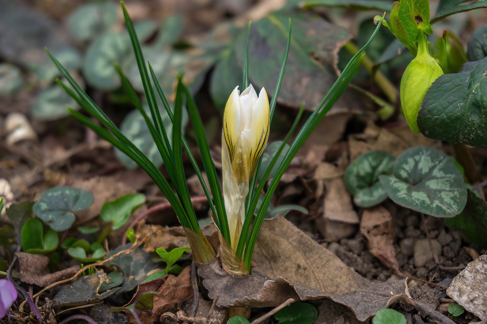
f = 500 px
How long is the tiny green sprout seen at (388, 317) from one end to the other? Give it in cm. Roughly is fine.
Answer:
Around 1 centimetre
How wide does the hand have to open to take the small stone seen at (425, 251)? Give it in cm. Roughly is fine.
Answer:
Around 1 centimetre
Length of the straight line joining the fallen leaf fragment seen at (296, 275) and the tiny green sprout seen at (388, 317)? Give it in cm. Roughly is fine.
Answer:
Around 4 centimetres
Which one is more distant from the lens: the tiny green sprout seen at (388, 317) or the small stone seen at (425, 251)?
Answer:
The small stone
